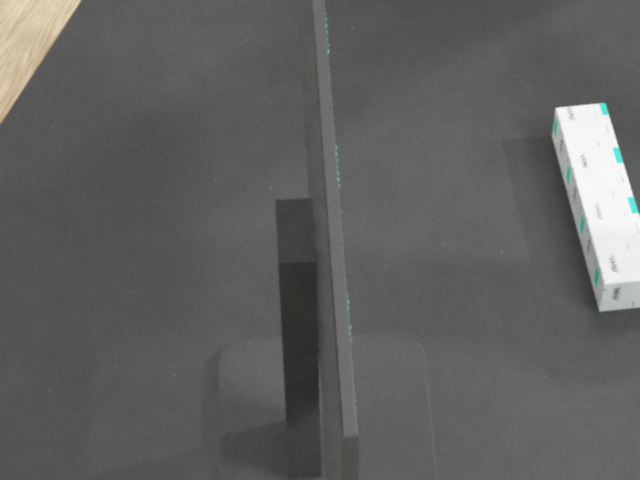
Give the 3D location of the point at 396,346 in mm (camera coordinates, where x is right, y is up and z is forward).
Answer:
(62, -87, 1481)

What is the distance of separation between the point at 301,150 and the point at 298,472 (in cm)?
34.9

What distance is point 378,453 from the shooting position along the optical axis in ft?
4.65

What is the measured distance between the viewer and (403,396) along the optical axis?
1.45 m

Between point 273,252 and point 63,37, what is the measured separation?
1.094ft

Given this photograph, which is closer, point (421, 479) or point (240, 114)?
point (421, 479)

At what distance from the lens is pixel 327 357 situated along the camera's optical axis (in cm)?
107.1

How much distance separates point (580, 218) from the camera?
154.9 cm

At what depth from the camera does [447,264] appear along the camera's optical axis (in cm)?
154.6

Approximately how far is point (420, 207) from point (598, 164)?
0.16m

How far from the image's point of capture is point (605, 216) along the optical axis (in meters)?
1.53

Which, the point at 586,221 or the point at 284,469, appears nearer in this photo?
the point at 284,469

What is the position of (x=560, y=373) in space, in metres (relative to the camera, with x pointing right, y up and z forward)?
(0.196, -0.109, 1.474)

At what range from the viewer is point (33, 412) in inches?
57.37

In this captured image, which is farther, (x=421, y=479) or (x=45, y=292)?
(x=45, y=292)

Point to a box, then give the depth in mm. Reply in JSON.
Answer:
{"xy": [600, 203], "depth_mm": 1536}

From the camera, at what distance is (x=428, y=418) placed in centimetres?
143.6

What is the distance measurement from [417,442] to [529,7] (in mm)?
513
